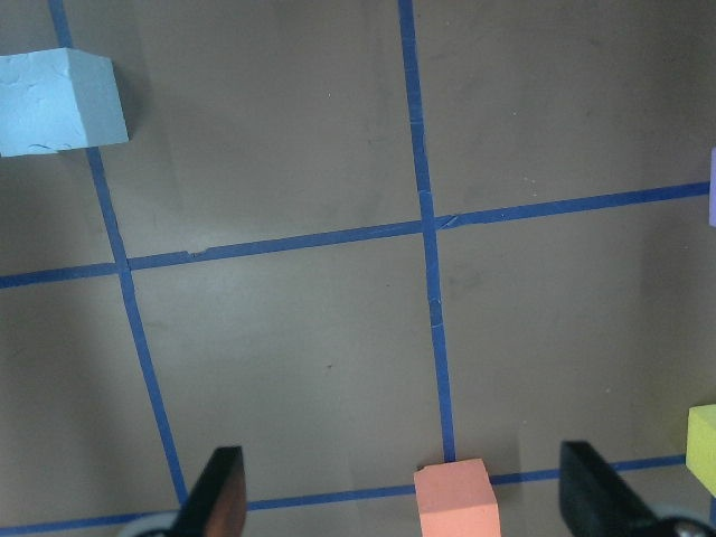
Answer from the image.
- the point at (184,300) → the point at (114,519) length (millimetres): 234
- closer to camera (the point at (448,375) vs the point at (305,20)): point at (305,20)
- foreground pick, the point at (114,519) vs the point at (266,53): point at (266,53)
